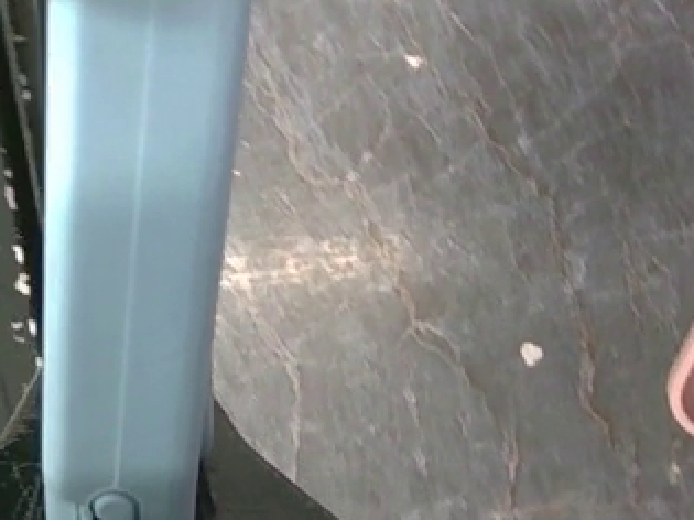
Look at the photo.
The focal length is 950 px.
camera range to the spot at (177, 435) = 68 mm
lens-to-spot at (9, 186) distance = 333 mm
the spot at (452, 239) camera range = 313 mm
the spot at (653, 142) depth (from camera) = 299 mm
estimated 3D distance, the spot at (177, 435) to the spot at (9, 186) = 290 mm
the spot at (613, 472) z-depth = 321 mm
